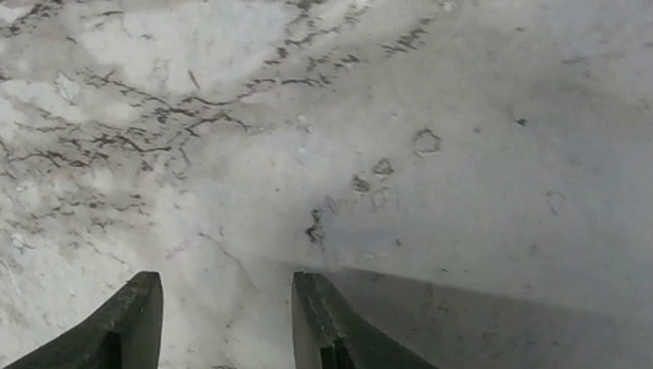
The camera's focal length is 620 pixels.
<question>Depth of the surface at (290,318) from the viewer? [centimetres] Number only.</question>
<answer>16.4</answer>
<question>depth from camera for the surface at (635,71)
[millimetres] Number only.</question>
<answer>117</answer>
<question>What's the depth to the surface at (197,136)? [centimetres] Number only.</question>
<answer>17.0</answer>
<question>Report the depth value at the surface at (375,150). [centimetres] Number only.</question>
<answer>14.4</answer>
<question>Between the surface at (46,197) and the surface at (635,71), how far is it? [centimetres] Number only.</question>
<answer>18.1</answer>
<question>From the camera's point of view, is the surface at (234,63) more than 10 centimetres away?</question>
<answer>Yes.</answer>
